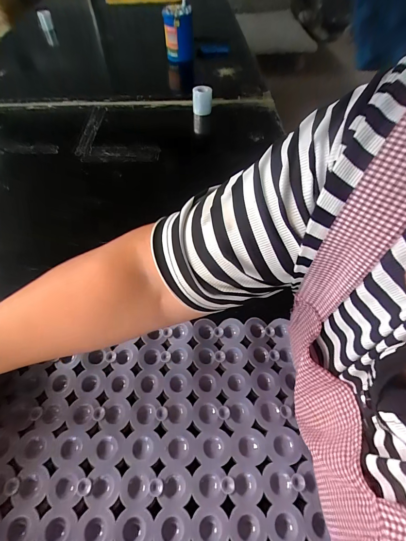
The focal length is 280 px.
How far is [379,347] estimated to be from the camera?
0.687 feet

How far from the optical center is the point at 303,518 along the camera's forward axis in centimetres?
30.4

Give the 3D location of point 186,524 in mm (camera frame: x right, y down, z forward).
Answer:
(-18, 274, 298)

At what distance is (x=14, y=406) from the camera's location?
36.1cm

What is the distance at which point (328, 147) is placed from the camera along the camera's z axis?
182mm

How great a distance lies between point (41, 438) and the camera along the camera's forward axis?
343 millimetres

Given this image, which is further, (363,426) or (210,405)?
(210,405)

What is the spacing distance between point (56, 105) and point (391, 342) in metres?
1.314

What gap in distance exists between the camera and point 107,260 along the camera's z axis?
269 millimetres

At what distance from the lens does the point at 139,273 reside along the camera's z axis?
264mm

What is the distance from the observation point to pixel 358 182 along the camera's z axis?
17.3 cm

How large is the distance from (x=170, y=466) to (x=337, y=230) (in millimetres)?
319

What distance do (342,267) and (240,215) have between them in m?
0.088

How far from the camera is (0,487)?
31.5 centimetres

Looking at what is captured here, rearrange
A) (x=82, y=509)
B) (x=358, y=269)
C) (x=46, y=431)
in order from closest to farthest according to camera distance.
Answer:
(x=358, y=269) → (x=82, y=509) → (x=46, y=431)

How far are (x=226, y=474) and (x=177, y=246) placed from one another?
0.901ft

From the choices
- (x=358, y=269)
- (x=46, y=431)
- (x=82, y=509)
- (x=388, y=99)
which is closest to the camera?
(x=388, y=99)

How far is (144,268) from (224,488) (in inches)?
10.49

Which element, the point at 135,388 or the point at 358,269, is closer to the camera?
the point at 358,269

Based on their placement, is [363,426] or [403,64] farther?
[363,426]

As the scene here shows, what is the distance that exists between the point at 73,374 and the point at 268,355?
10.95 inches

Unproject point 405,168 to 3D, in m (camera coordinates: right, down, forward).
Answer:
(0.115, -0.058, 0.157)

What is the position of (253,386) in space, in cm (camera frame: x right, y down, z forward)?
(6.9, 15.9, 37.8)
